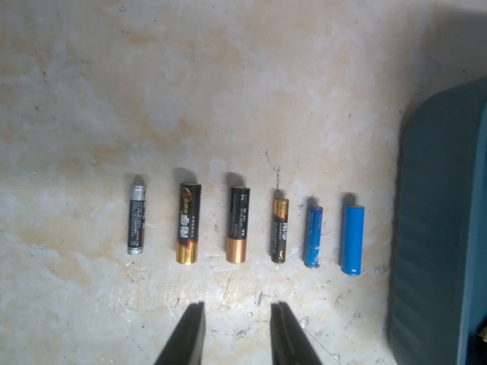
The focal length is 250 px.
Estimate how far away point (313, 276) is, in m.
0.192
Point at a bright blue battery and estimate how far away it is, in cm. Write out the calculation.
Location: (353, 233)
Endpoints: (350, 275), (354, 205)
Size in the image = √((354 - 350)² + (275 - 205)²) = 70 px
Real size ≈ 4.9 cm
Depth = focal length · real size / size in the image = 250 · 4.9 / 70 = 17.5 cm
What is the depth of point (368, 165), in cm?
19.4
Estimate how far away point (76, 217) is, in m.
0.158
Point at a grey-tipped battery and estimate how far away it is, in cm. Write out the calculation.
Location: (135, 240)
Endpoints: (135, 253), (138, 183)
Size in the image = √((138 - 135)² + (253 - 183)²) = 70 px
Real size ≈ 4.2 cm
Depth = focal length · real size / size in the image = 250 · 4.2 / 70 = 15.0 cm
